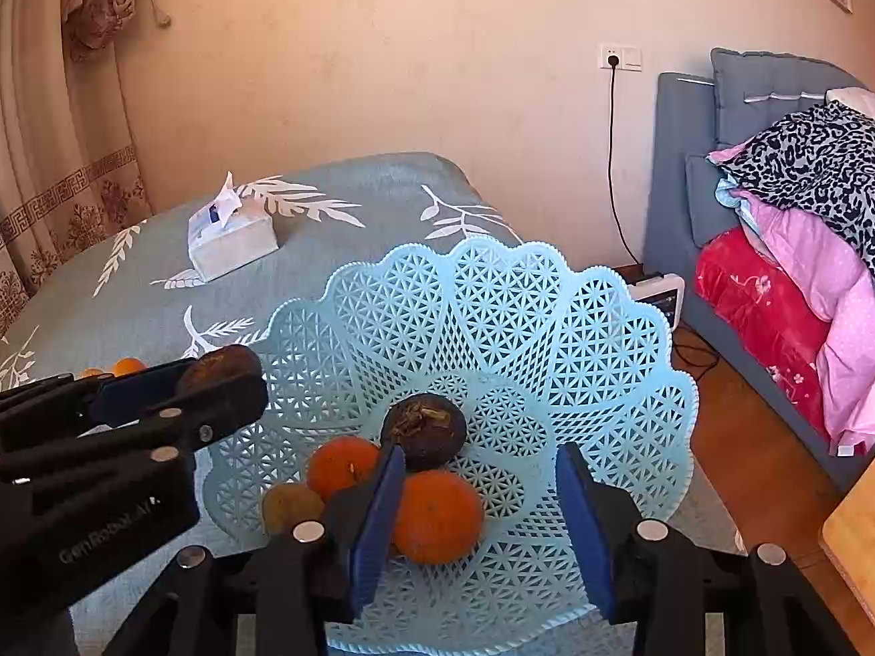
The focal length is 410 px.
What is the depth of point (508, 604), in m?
0.121
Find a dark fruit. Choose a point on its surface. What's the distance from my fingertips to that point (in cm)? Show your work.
Where the fingertips would meet: at (479, 464), depth: about 12.9 cm
Dark fruit: at (427, 424), depth: about 18.5 cm
Forward = object depth - fingertip depth = 18.5 - 12.9 = 5.6 cm
Right of the fingertips: about -2.3 cm
Down from the fingertips: about -0.3 cm
Distance = sqrt(forward^2 + right^2 + down^2) = sqrt(5.6^2 + (-2.3)^2 + (-0.3)^2) = 6.1 cm
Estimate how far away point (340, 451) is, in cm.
16.7
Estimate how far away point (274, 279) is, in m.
0.347
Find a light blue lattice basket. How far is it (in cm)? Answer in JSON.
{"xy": [546, 354], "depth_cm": 22.6}
